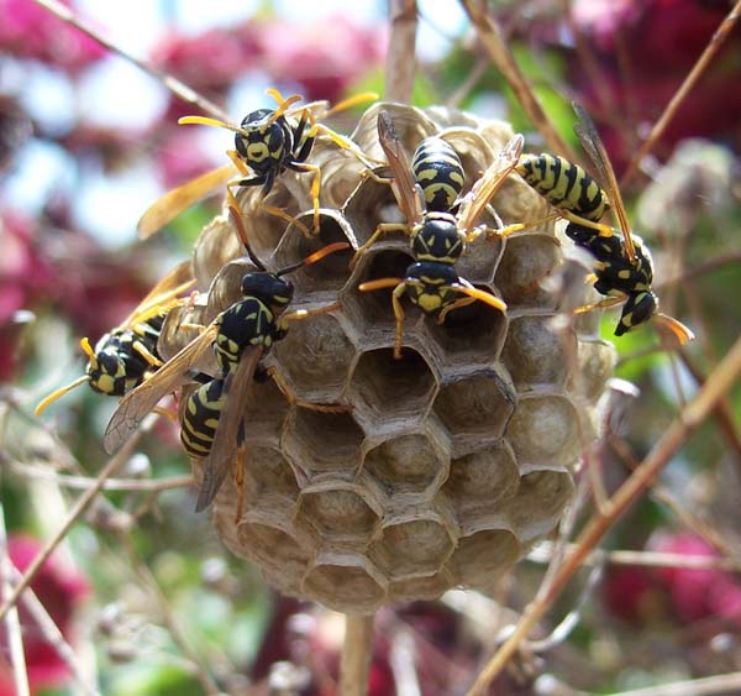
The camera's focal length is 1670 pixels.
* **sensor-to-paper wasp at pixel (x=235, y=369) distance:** 11cm
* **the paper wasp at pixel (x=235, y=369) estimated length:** 2cm
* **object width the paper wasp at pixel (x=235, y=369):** 1cm
